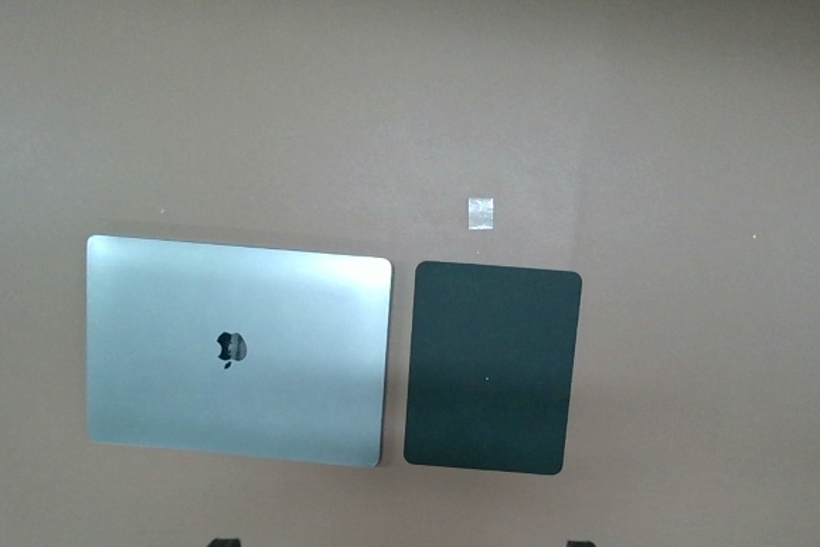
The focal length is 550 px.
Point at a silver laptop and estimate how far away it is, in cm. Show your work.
Pixel: (225, 347)
Opposite edges: (89, 339), (384, 363)
Size in the image = √((384 - 89)² + (363 - 339)²) = 296 px
Actual size ≈ 30.1 cm
Depth = focal length × actual size / size in the image = 550 × 30.1 / 296 = 55.9 cm
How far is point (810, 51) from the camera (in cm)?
50.2
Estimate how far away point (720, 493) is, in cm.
56.1
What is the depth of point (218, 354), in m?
0.548
